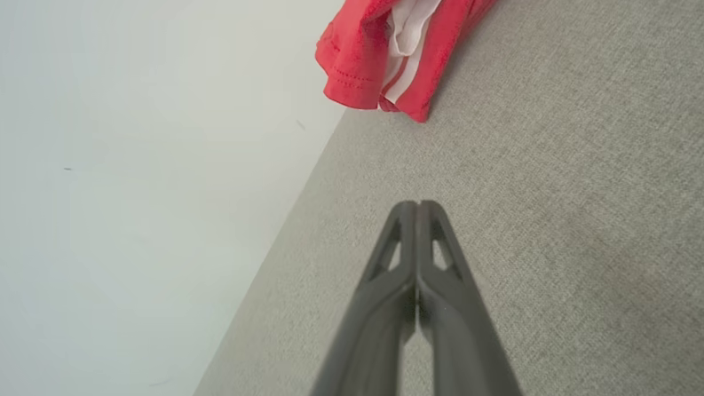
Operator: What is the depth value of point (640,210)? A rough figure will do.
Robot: 142mm
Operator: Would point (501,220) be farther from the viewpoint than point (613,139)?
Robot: yes
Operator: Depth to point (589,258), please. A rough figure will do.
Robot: 154mm
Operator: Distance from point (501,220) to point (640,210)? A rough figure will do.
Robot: 66mm
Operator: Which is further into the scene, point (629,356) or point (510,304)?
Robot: point (510,304)
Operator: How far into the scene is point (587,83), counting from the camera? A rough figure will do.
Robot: 178mm
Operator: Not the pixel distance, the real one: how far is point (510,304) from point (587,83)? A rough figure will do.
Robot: 103mm
